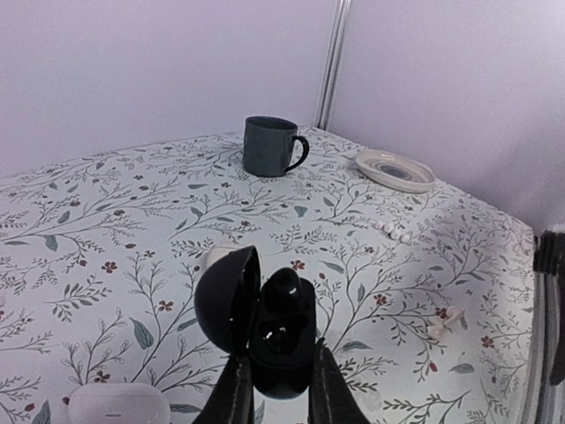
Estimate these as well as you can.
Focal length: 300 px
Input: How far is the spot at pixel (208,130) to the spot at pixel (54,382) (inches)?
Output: ~23.7 inches
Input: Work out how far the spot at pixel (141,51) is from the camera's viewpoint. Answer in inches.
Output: ~18.4 inches
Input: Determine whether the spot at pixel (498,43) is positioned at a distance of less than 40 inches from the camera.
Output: Yes
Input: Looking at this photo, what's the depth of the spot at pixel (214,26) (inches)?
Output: ~21.3 inches
